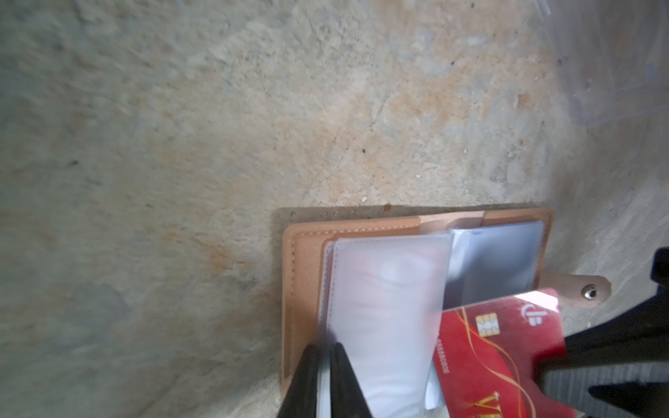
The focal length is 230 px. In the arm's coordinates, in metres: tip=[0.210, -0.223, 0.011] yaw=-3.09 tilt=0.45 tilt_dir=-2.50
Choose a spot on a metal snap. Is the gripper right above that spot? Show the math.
Metal snap: at (591, 291)
Where the gripper would land: (314, 344)
Offset right in the picture ~ 0.170 m
Offset up in the picture ~ 0.001 m
Picture right, in the arm's axes = (cos(yaw), sin(yaw)) = (cos(-3.09), sin(-3.09)) = (-0.999, -0.052)
Picture up, in the arm's axes = (-sin(yaw), cos(yaw)) = (0.052, -0.999)
Move = offset right * picture right + offset up * picture up = 0.170 * (-0.999, -0.052) + 0.001 * (0.052, -0.999) = (-0.170, -0.010) m
New position = tip + move = (0.210, -0.223) + (-0.170, -0.010) = (0.040, -0.233) m
Length of the move = sqrt((-0.170)**2 + (-0.010)**2) = 0.170 m
Lined up (within 0.02 m)? 0.170 >= 0.02, so no
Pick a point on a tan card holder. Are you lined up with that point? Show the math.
Tan card holder: at (300, 253)
Where the gripper would land: (314, 344)
Offset right in the picture ~ -0.007 m
Offset up in the picture ~ 0.040 m
Picture right, in the arm's axes = (cos(yaw), sin(yaw)) = (cos(-3.09), sin(-3.09)) = (-0.999, -0.052)
Picture up, in the arm's axes = (-sin(yaw), cos(yaw)) = (0.052, -0.999)
Move = offset right * picture right + offset up * picture up = -0.007 * (-0.999, -0.052) + 0.040 * (0.052, -0.999) = (0.009, -0.040) m
New position = tip + move = (0.210, -0.223) + (0.009, -0.040) = (0.219, -0.263) m
Length of the move = sqrt(0.009**2 + (-0.040)**2) = 0.041 m
Lined up (within 0.02 m)? 0.041 >= 0.02, so no
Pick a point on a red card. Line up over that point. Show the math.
Red card: at (499, 354)
Where the gripper would land: (314, 344)
Offset right in the picture ~ 0.084 m
Offset up in the picture ~ -0.011 m
Picture right, in the arm's axes = (cos(yaw), sin(yaw)) = (cos(-3.09), sin(-3.09)) = (-0.999, -0.052)
Picture up, in the arm's axes = (-sin(yaw), cos(yaw)) = (0.052, -0.999)
Move = offset right * picture right + offset up * picture up = 0.084 * (-0.999, -0.052) + (-0.011) * (0.052, -0.999) = (-0.084, 0.007) m
New position = tip + move = (0.210, -0.223) + (-0.084, 0.007) = (0.126, -0.216) m
Length of the move = sqrt((-0.084)**2 + 0.007**2) = 0.084 m
Already lined up (within 0.02 m)? 0.084 >= 0.02, so no
